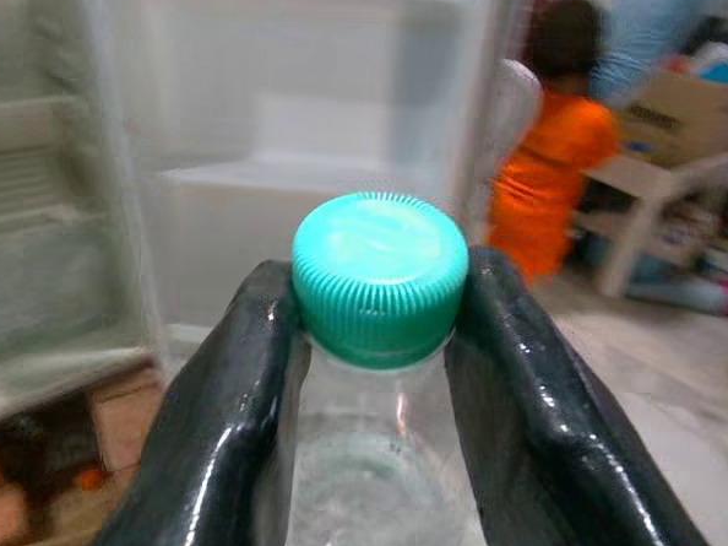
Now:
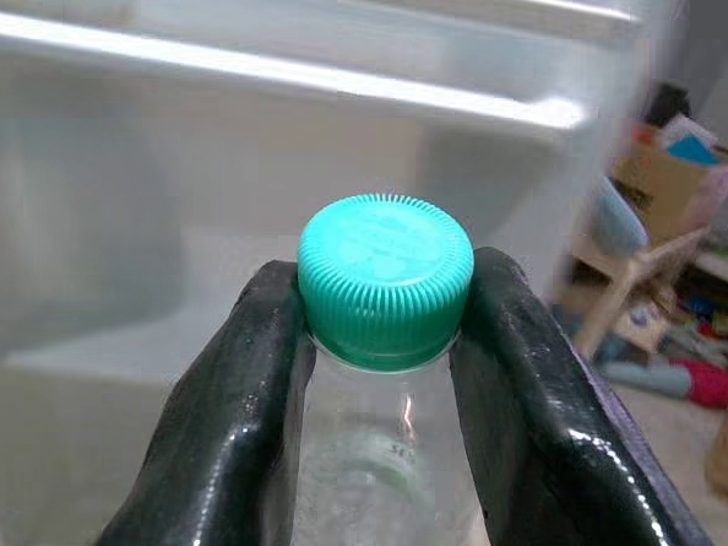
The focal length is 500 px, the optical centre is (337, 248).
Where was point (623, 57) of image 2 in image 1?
out of view
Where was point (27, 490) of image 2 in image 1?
[159, 274]
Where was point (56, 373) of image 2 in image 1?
[175, 184]
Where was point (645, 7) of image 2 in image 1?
out of view
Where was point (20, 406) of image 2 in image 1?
[155, 209]
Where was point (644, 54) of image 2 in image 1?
out of view
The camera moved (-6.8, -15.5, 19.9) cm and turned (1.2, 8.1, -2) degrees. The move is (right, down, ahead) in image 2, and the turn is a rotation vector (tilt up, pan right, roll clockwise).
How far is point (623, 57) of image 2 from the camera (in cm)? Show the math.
In image 1: out of view, so can't triangulate
Depth ≈ 22.1 cm
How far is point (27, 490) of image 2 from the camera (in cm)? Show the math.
In image 1: (159, 274)
Lens distortion: small
Without the rotation = (159, 274) rotated by (-1.2, -8.1, 2) degrees = (73, 279)
Shift in y = 279 - 490 = -211 px
Pixels from centre = 279 - 248 = 31 px
Depth = (focal length × move down - pixels from centre × move ahead) / shift = (500 × (-15.5) - 31 × 19.9) / (-211) = (-7750 - 616.9) / (-211) = -8366.9 / (-211) = 39.7 cm
